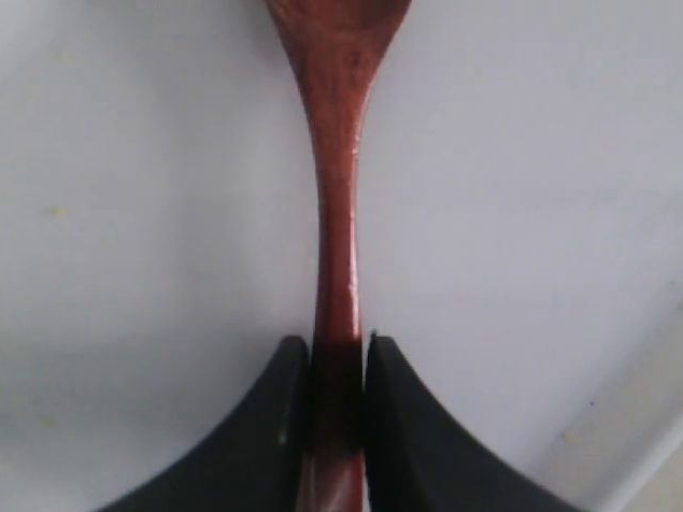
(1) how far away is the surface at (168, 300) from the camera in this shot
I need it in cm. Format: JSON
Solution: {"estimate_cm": 12.2}
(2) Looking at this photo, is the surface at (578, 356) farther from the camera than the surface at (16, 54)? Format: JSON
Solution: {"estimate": true}
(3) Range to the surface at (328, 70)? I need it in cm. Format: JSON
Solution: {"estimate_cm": 10.9}
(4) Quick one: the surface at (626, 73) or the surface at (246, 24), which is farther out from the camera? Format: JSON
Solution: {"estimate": "surface at (626, 73)"}
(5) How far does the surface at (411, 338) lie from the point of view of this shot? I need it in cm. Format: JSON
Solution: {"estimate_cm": 13.5}
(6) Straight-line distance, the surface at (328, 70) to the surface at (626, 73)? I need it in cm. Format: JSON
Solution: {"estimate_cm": 8.8}
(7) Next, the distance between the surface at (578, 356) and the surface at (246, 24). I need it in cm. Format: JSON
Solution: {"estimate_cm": 12.0}
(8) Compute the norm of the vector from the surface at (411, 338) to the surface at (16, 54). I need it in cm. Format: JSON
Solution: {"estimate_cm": 11.0}
